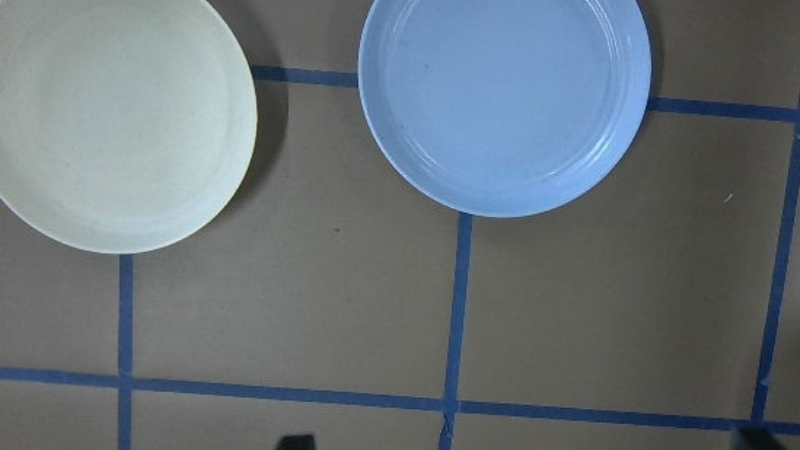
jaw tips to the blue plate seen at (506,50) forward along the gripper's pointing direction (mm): 338
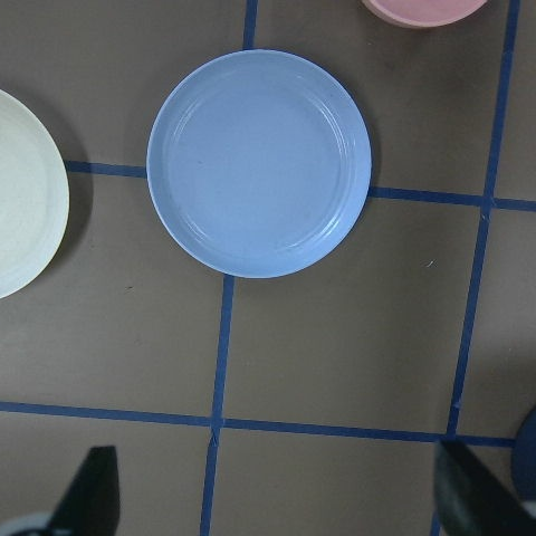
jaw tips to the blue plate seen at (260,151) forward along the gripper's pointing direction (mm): 338
